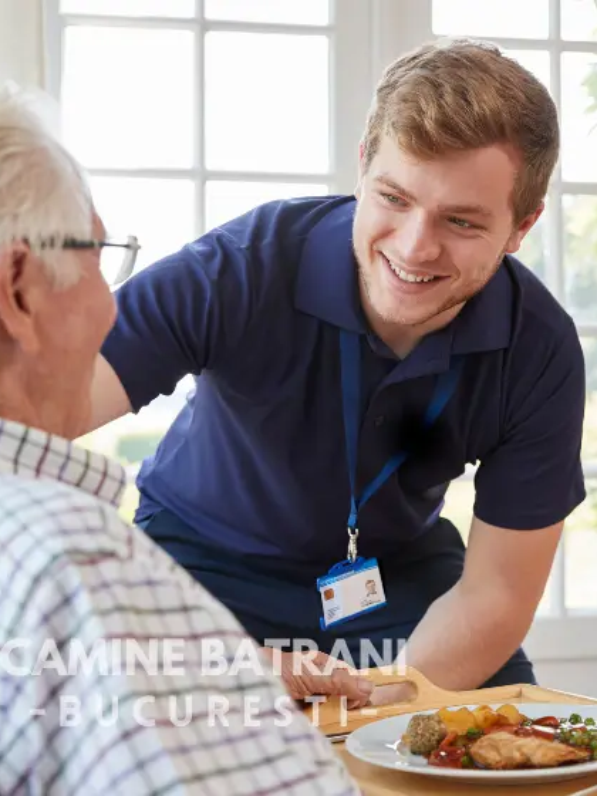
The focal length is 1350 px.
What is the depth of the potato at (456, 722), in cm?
139.5
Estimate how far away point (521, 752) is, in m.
1.253
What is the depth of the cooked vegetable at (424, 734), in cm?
133.0
